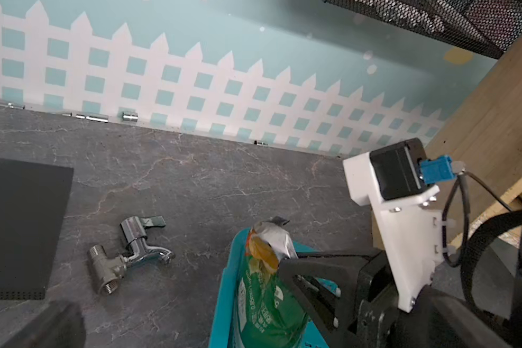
the small green fertilizer bag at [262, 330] distance from fingertips: 22 centimetres.
